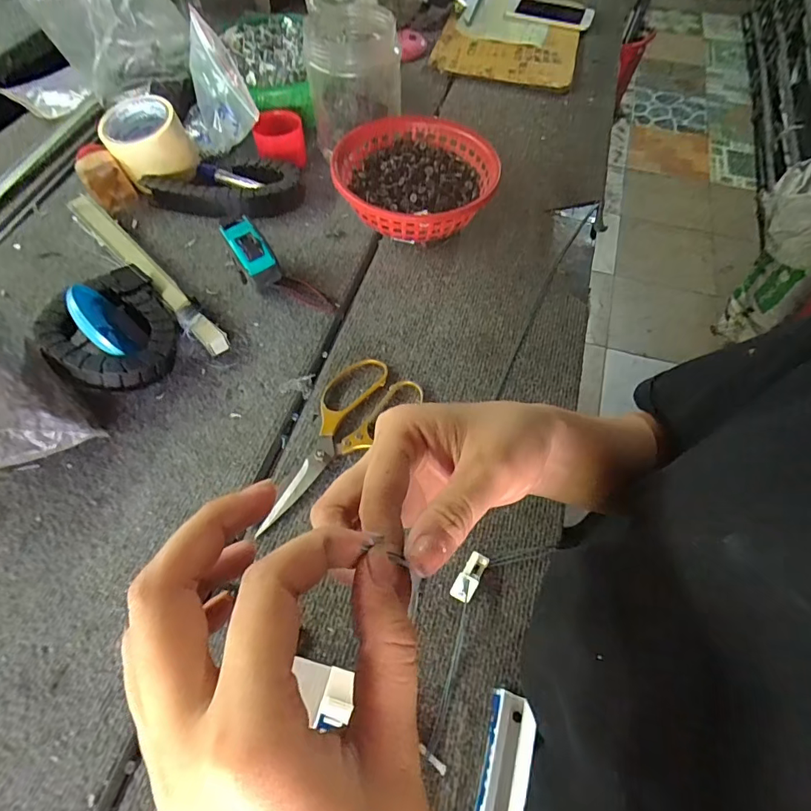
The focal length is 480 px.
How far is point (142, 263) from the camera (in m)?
0.52
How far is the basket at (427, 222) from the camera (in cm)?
57.3
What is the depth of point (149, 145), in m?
0.59
